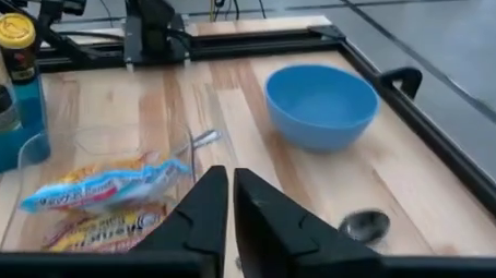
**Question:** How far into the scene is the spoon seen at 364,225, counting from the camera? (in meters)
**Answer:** Approximately 0.376 meters.

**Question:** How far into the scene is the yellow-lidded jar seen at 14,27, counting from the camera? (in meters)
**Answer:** Approximately 0.461 meters.

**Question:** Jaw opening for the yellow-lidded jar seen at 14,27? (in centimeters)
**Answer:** Approximately 4.5 centimeters.

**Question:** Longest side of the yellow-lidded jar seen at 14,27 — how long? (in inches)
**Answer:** Approximately 3.6 inches.

